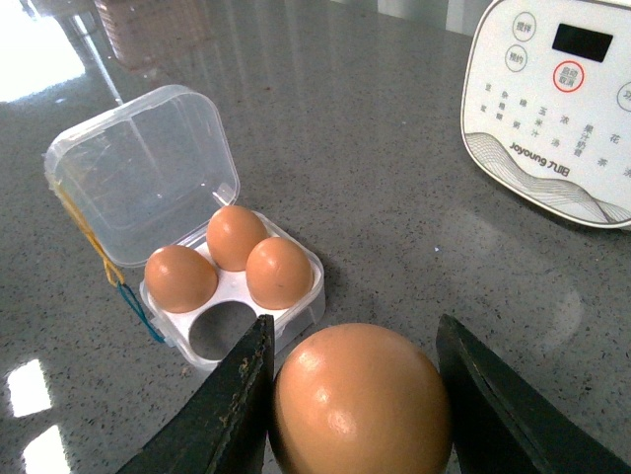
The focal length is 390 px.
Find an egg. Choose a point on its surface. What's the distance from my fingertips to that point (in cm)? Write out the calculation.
Where the fingertips would meet: pixel (346, 330), depth ≈ 10.0 cm
Egg: pixel (360, 405), depth ≈ 7.8 cm
Ahead = object depth - fingertip depth = 7.8 - 10.0 = -2.2 cm
Right of the fingertips ≈ 0.1 cm
Down from the fingertips ≈ 1.0 cm
Total distance = √(ahead² + right² + down²) = √((-2.2)² + 0.1² + 1.0²) = 2.4 cm
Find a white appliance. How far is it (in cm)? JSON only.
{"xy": [552, 118], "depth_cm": 24.7}
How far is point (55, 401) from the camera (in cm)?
25.3
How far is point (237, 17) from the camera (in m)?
0.749
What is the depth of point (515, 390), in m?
0.072
